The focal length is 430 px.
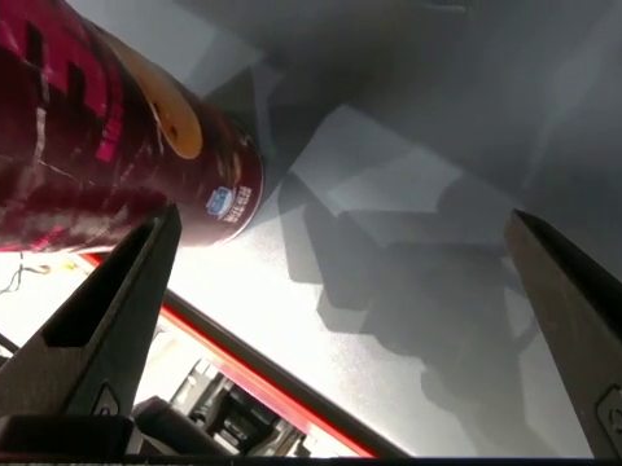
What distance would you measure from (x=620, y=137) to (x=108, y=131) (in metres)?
0.195

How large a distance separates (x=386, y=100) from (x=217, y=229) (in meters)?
0.098

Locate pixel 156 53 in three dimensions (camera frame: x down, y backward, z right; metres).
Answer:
(-0.099, -0.230, -0.085)

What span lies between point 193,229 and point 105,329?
82mm

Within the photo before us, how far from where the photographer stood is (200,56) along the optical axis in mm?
222

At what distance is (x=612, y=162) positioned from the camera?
17.5 centimetres

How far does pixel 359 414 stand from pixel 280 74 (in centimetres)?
16.7

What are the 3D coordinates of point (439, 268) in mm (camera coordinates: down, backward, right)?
(16, -186, 57)

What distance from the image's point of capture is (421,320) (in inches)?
7.34

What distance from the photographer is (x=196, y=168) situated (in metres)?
0.144

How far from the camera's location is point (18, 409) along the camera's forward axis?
6.5 cm

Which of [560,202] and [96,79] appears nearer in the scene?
[96,79]

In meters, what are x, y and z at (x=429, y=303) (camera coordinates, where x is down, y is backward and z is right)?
(0.032, -0.186, 0.053)

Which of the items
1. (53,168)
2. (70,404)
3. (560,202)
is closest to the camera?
(70,404)

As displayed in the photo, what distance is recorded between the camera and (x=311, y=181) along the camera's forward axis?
0.200 m

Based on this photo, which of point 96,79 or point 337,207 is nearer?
point 96,79

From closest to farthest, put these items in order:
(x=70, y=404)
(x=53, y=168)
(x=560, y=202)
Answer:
(x=70, y=404) < (x=53, y=168) < (x=560, y=202)

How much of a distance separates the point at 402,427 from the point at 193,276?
4.83 inches

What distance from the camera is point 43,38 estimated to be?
0.088 meters

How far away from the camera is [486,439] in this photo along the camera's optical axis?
17.8 cm

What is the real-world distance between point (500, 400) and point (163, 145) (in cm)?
16.8

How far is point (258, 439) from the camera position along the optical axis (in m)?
0.836

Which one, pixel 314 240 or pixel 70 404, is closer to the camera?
pixel 70 404
